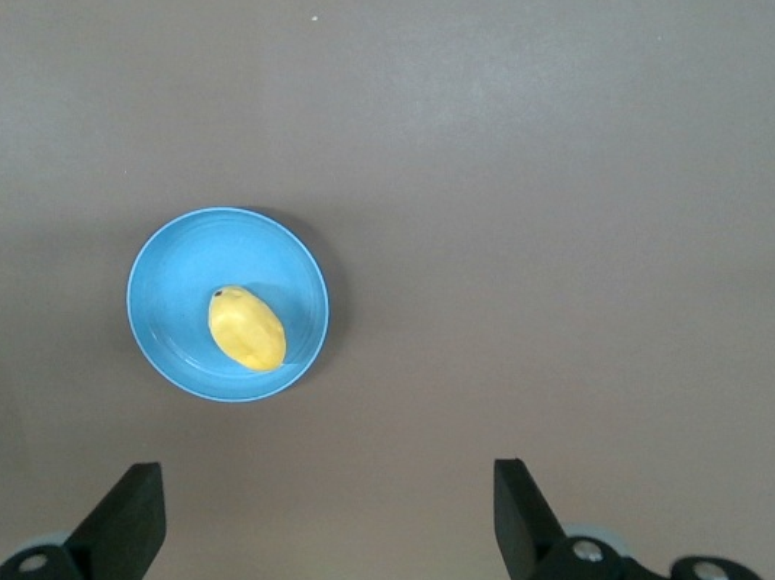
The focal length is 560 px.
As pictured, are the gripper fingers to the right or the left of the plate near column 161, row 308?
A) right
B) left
A) right

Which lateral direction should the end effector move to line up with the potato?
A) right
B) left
B) left

